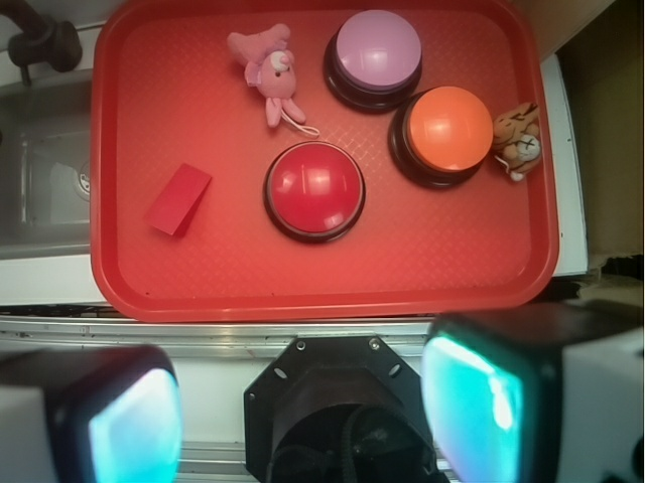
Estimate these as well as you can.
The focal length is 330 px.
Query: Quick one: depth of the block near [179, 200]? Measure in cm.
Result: 28.2 cm
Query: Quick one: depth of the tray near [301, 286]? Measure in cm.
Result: 29.4 cm
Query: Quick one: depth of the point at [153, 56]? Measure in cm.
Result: 30.1 cm
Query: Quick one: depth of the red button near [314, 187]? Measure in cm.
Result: 27.0 cm
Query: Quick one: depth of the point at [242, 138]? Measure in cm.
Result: 29.8 cm
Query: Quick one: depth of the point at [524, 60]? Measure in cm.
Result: 29.4 cm
